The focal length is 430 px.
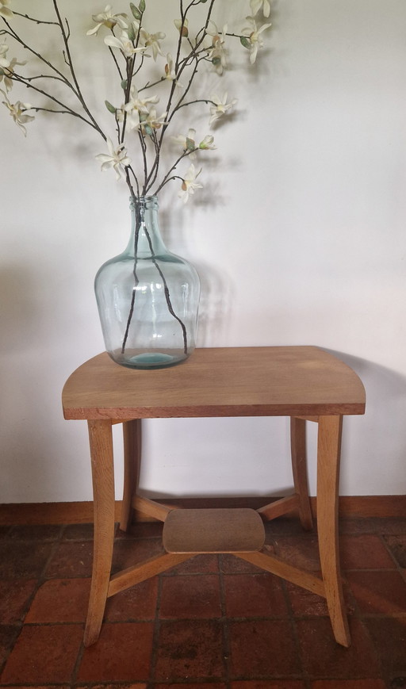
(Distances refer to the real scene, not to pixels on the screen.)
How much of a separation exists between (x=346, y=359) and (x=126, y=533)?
39.6 inches

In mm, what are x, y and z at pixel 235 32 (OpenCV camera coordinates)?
(92, -890, 1224)

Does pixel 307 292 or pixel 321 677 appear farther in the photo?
pixel 307 292

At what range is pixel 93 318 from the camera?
4.71 feet

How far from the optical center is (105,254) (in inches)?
54.2

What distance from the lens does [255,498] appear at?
159cm

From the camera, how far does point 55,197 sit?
1.33m

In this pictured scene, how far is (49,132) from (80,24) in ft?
0.99

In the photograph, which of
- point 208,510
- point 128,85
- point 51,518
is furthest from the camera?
point 51,518

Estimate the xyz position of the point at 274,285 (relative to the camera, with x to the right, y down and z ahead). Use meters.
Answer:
(0.24, -0.20, 1.41)

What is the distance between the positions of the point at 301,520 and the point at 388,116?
1354 millimetres

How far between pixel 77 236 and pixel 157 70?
538 mm

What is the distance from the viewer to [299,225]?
1364mm

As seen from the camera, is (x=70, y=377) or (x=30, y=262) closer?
(x=70, y=377)

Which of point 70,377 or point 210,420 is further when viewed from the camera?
point 210,420

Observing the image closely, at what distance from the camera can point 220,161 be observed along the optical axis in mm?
1312

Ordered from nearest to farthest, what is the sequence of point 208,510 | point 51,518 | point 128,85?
point 128,85 < point 208,510 < point 51,518

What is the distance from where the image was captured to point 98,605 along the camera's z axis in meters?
1.14

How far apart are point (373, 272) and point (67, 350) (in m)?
1.06

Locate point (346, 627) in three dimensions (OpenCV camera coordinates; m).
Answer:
(0.38, 0.75, 1.14)

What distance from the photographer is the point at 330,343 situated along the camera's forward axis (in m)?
1.46

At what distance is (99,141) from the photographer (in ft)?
4.24

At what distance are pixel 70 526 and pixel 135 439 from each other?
46 cm
